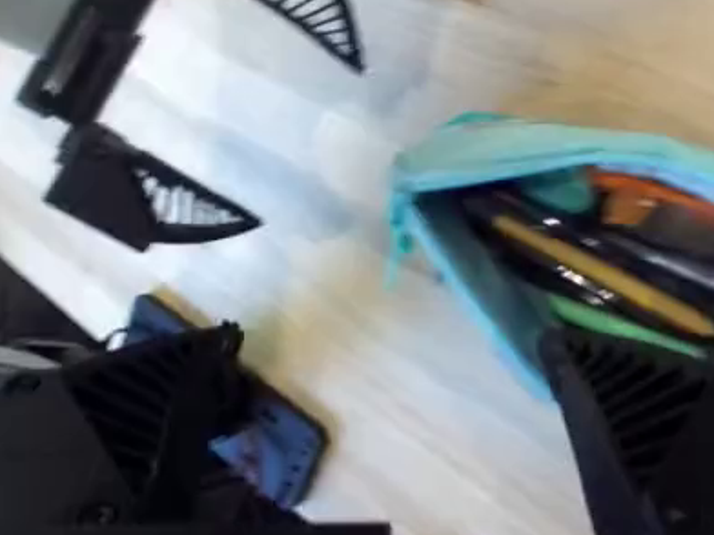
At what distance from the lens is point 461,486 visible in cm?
41.2

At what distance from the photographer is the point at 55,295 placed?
62.0cm

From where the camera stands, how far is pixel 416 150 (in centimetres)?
34.7

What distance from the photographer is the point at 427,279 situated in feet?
1.349

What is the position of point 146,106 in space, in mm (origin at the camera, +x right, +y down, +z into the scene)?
(-163, -126, 529)

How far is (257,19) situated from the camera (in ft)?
1.514

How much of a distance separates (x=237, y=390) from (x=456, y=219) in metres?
0.235

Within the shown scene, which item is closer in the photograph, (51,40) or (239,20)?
(51,40)

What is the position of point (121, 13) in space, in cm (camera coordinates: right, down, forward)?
(-9.9, -10.7, 28.6)

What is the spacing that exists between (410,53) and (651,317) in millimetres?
206

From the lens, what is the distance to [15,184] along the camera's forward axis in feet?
2.080

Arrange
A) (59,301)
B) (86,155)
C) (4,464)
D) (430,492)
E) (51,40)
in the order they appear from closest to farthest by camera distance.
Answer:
(4,464) < (51,40) < (86,155) < (430,492) < (59,301)

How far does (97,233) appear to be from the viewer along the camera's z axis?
0.579 m

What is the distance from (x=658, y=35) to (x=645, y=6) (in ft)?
0.053

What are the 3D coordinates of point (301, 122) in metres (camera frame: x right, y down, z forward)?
(-0.037, -0.097, 0.451)

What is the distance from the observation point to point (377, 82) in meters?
0.416

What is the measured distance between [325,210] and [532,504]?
0.227 metres

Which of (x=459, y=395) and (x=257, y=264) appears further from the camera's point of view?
(x=257, y=264)

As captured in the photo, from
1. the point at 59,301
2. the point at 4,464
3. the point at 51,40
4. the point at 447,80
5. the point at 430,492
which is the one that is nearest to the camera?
the point at 4,464

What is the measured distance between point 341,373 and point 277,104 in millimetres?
189

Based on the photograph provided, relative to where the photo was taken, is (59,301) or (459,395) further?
(59,301)

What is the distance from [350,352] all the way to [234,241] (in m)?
0.124

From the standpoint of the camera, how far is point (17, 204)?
0.636 m
